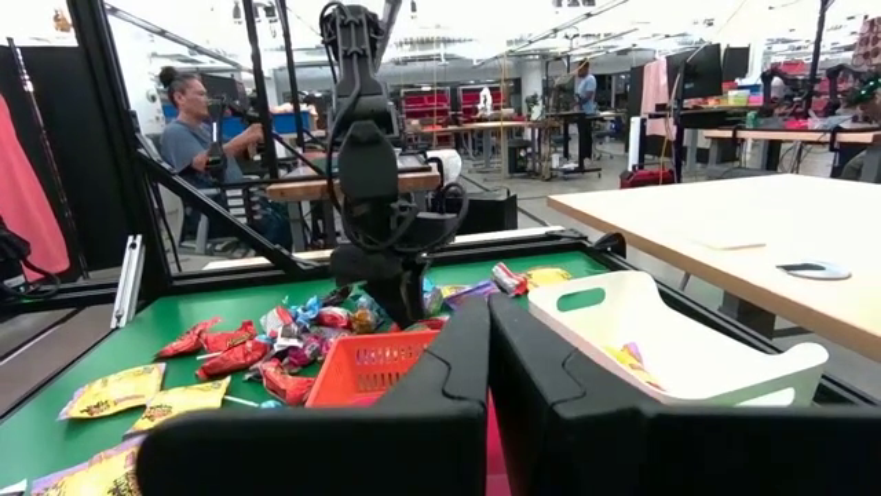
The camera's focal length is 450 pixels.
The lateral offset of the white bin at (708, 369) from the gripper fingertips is 0.22 m right.
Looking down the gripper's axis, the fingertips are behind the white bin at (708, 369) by 0.22 m.
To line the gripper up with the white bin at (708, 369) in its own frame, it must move 0.17 m down.
